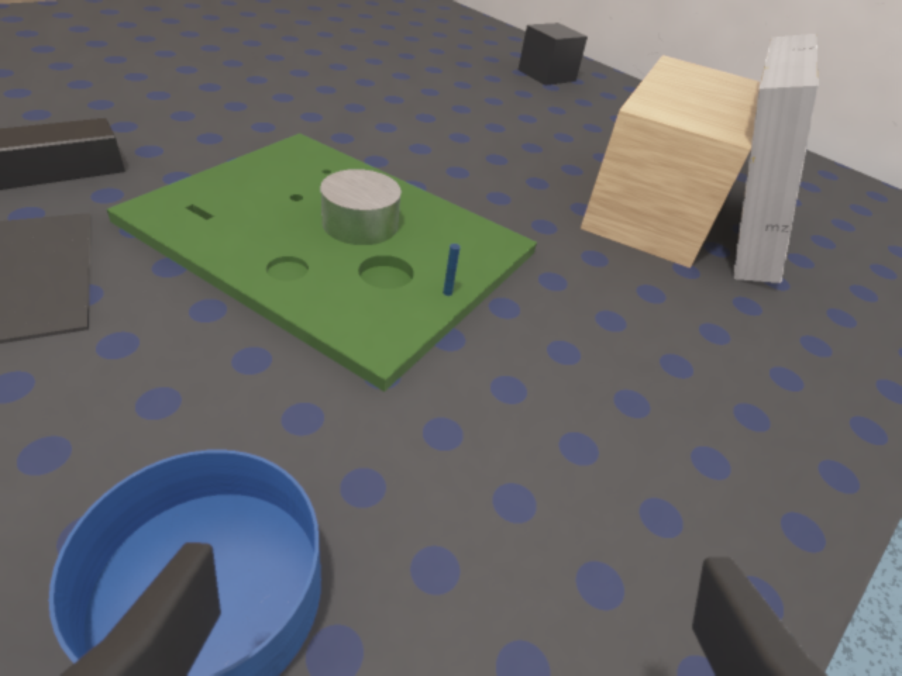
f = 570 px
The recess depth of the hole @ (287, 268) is 0.004 m.
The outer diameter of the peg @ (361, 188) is 0.044 m.
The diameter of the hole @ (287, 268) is 0.021 m.
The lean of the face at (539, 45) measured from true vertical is 0 degrees.
